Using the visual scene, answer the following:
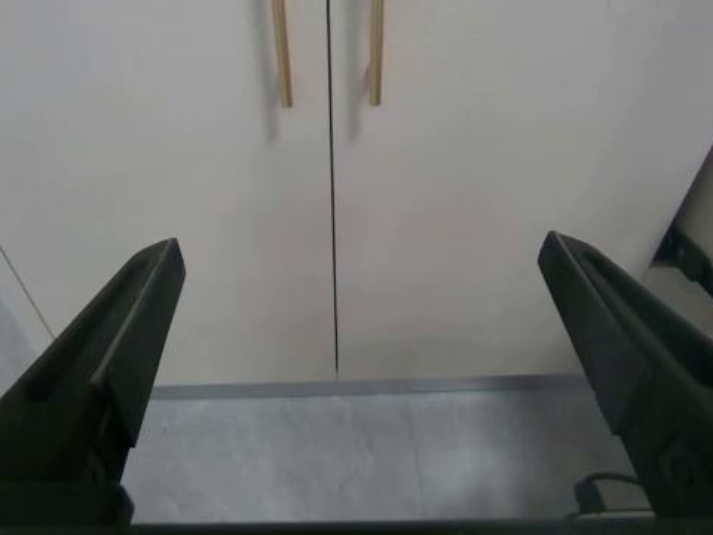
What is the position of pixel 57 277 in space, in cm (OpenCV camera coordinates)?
(-37.1, 1.2, 57.3)

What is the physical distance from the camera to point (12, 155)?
0.47m

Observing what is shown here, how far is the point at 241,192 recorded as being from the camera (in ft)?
1.70

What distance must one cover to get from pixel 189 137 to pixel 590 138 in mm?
408

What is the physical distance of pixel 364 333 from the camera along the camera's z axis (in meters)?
0.69

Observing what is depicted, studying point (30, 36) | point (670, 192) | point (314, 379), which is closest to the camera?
point (30, 36)

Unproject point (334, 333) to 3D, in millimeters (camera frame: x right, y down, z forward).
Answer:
(-32, 95, 691)

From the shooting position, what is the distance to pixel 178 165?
1.605 feet

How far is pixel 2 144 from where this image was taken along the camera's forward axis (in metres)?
0.46

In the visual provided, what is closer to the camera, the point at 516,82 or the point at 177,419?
the point at 516,82

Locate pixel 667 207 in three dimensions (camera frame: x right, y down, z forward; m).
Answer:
(0.359, -0.069, 0.575)

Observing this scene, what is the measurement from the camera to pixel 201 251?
0.57 metres

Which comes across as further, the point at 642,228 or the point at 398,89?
the point at 642,228

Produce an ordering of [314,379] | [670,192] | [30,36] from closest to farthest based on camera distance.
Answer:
[30,36], [670,192], [314,379]

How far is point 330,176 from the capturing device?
1.690ft

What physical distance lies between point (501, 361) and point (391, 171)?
15.62 inches

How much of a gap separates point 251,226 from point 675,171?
47.1cm

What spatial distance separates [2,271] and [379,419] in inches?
24.00

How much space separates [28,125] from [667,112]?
24.76 inches

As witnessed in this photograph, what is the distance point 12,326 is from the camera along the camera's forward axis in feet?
2.00

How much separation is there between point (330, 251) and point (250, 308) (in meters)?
0.14

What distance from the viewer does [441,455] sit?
796mm

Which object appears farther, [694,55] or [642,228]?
[642,228]
